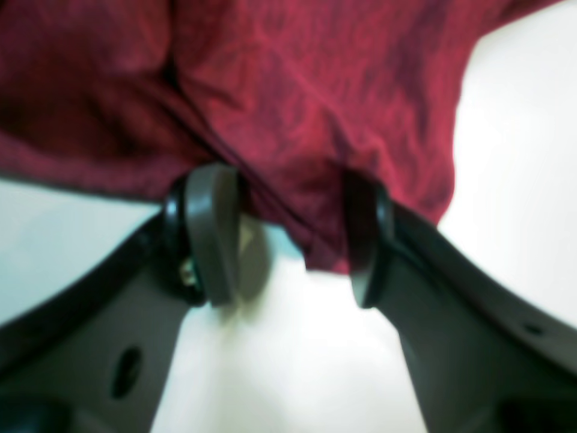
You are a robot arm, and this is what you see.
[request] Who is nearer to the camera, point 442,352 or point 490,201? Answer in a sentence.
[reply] Point 442,352 is nearer the lens.
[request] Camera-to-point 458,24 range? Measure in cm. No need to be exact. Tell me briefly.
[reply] About 12 centimetres from the camera.
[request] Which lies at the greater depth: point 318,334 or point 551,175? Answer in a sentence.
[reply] Point 551,175 is deeper.
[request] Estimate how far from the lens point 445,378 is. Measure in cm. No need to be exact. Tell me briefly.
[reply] Depth: 7 centimetres.
